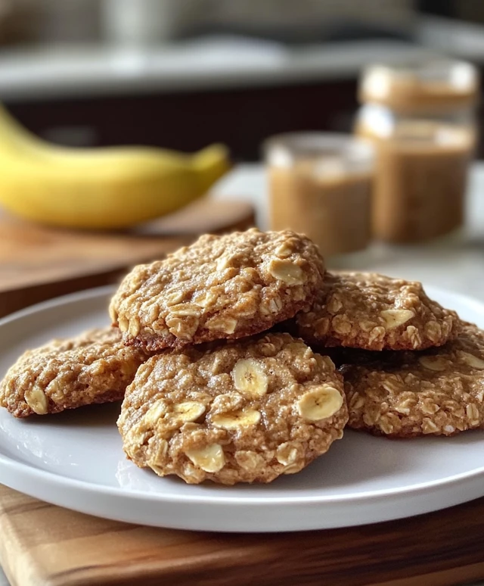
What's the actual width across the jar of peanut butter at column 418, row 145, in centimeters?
~7.2 cm
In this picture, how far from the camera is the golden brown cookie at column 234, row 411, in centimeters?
~42.9 cm
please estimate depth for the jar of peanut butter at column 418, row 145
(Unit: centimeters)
~78.9 cm
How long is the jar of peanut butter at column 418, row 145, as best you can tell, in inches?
~4.2 in
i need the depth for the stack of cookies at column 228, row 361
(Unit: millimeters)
~445 mm
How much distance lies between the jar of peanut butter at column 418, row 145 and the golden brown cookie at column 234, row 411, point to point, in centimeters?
~39.7 cm
